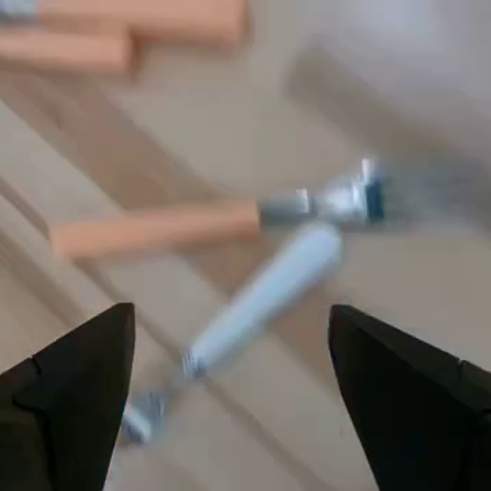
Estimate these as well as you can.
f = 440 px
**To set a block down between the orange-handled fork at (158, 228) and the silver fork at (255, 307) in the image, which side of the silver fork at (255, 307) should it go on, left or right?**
left

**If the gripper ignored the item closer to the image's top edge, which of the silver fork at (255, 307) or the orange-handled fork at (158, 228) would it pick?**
the silver fork

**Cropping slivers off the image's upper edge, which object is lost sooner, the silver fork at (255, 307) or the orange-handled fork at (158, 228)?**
the orange-handled fork

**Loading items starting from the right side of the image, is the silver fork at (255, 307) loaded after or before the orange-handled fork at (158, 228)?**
before

